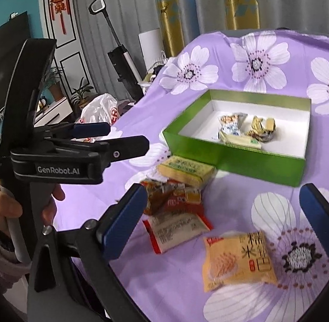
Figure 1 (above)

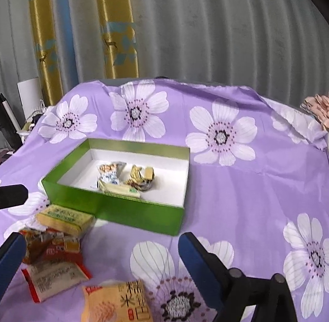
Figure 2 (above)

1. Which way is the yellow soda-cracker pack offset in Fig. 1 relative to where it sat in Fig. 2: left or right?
right
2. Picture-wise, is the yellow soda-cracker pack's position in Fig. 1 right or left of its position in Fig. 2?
right
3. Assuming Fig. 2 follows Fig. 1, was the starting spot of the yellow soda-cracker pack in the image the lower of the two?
no
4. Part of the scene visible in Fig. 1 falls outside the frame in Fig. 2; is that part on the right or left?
left
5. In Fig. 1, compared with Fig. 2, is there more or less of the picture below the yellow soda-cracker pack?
more
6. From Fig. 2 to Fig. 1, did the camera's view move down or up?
down
